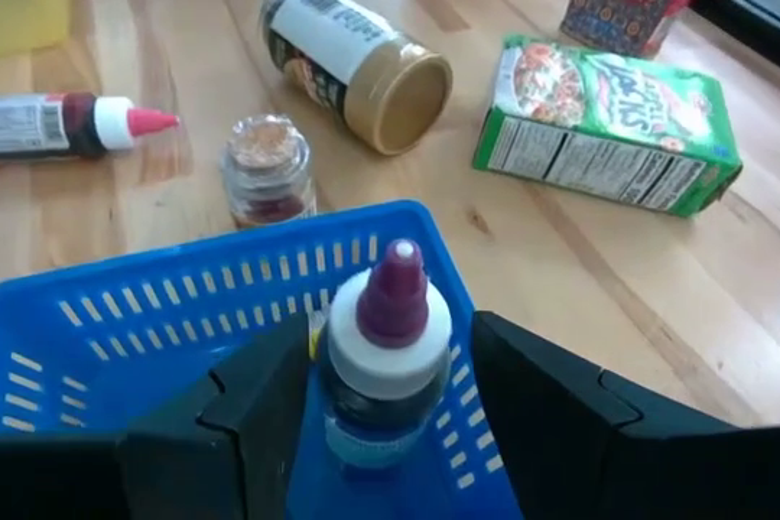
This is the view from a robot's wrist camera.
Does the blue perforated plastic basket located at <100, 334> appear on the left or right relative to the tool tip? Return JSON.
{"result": "left"}
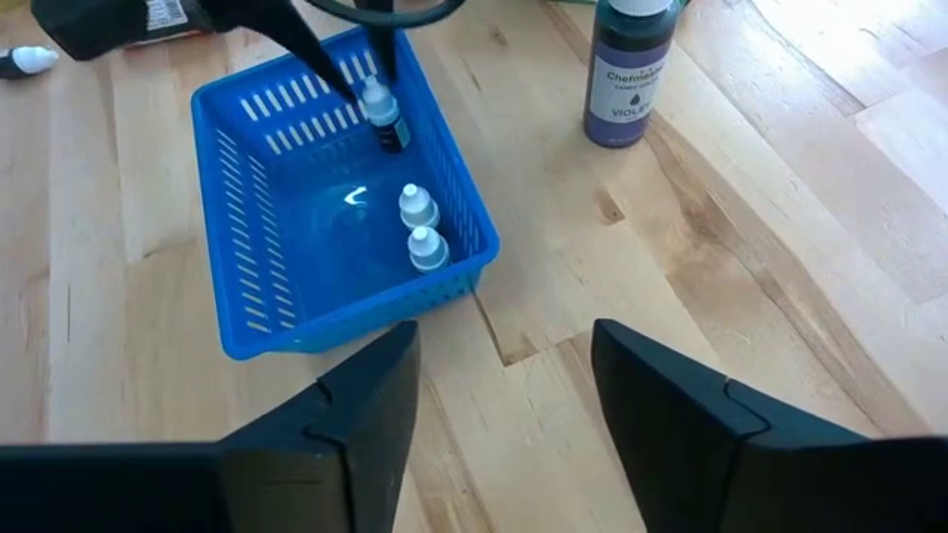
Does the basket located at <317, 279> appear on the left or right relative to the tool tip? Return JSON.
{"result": "left"}
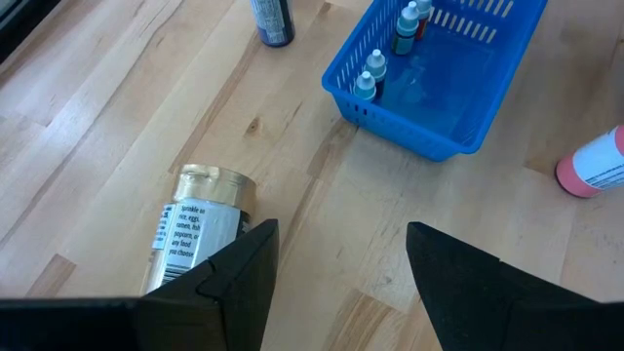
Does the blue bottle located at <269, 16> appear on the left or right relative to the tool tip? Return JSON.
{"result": "left"}
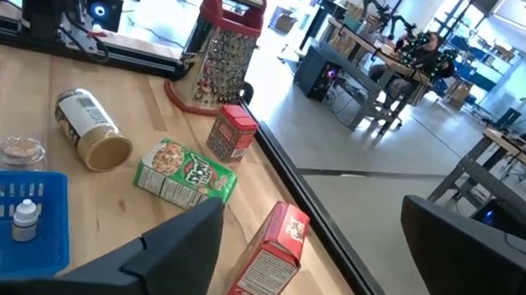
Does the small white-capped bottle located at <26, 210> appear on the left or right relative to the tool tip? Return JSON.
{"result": "left"}
